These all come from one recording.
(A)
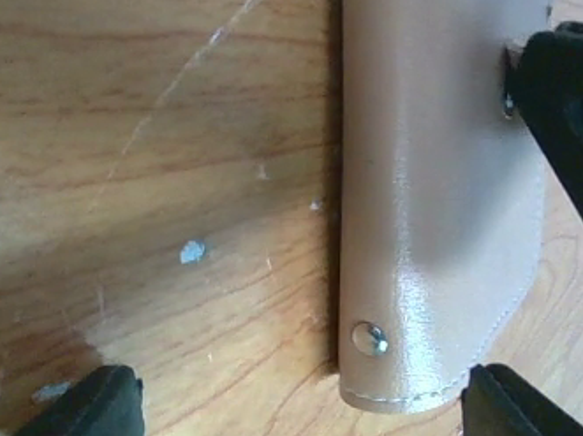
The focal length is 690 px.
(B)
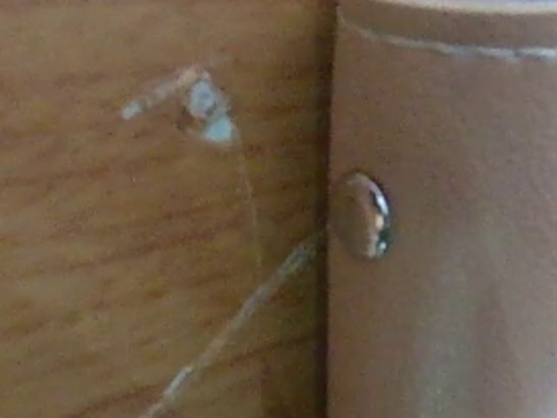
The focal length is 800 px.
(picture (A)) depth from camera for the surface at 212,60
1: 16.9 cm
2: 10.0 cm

2: 10.0 cm

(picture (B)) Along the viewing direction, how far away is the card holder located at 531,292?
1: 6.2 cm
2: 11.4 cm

1: 6.2 cm

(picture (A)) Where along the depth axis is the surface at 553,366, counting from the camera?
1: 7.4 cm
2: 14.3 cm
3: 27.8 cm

3: 27.8 cm

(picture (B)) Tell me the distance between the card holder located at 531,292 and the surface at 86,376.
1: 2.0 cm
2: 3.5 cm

2: 3.5 cm

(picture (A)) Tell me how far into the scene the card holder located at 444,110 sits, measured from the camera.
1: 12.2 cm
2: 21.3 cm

1: 12.2 cm

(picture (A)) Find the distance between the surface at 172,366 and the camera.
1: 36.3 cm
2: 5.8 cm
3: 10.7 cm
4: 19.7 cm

3: 10.7 cm

